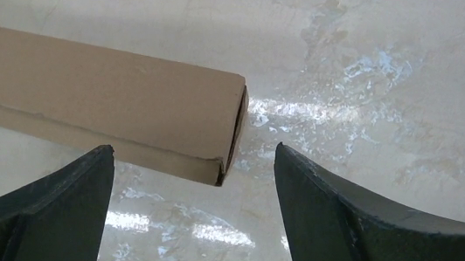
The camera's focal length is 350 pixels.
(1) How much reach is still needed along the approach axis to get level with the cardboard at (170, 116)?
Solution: 3.3 cm
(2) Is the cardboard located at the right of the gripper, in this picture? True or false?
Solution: false
